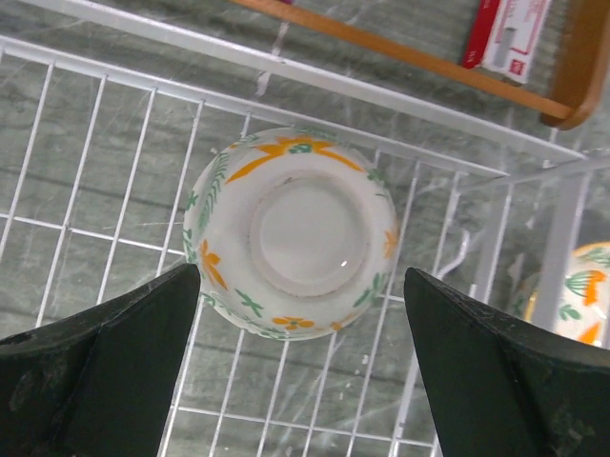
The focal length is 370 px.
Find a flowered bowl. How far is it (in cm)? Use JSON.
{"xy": [291, 228], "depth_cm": 16.0}
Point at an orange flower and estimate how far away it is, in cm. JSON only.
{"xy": [291, 323], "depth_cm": 17.2}
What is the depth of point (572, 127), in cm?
26.4
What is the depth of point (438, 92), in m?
0.276
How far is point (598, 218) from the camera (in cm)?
29.4
